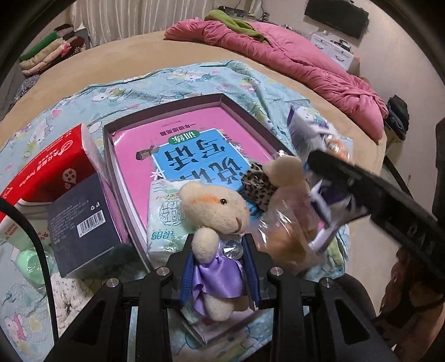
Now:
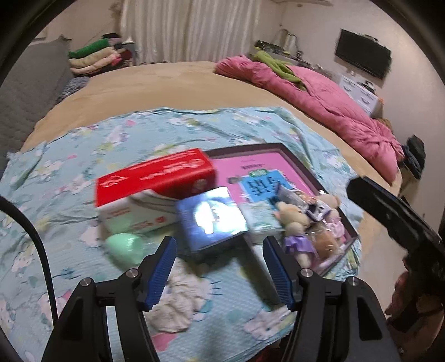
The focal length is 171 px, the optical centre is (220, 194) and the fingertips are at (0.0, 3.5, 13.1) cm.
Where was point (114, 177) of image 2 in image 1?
[6, 189]
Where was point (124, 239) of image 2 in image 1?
[25, 257]
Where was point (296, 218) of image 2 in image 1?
[209, 218]
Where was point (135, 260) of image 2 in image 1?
[38, 281]
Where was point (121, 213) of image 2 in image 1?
[13, 230]
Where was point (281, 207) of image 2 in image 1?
[185, 196]
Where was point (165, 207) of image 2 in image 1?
[44, 214]
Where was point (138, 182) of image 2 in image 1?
[18, 190]
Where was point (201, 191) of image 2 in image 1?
[73, 184]
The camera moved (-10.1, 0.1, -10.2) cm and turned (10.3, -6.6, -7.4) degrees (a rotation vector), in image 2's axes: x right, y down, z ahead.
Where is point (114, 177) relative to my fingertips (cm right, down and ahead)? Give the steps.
Match in image 1: (6, 189)
Lens distortion: too large to triangulate
Estimated depth ≈ 21.1 cm
Right of the camera ≈ -15.4 cm
Down from the camera ≈ -2.5 cm
Offset = (right, down, depth) − fingertips = (-15.4, -2.5, 21.1) − (0.0, 3.5, 13.1) = (-15.4, -6.0, 8.0) cm
If I closed now, would that point be between the fingertips? no
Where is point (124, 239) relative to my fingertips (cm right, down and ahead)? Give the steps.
Match in image 1: (25, 257)
Lens distortion: too large to triangulate
Estimated depth ≈ 19.6 cm
Right of the camera ≈ -12.8 cm
Down from the camera ≈ 5.9 cm
Offset = (right, down, depth) − fingertips = (-12.8, 5.9, 19.6) − (0.0, 3.5, 13.1) = (-12.8, 2.4, 6.5) cm
If I closed now, would that point be between the fingertips? no
